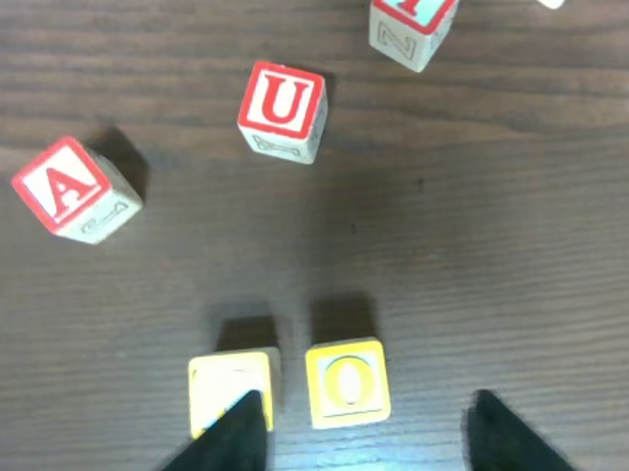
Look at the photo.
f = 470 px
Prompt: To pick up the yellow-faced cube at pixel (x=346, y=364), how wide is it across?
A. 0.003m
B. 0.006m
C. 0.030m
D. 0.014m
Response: C

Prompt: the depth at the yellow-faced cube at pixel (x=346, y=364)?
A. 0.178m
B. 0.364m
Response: A

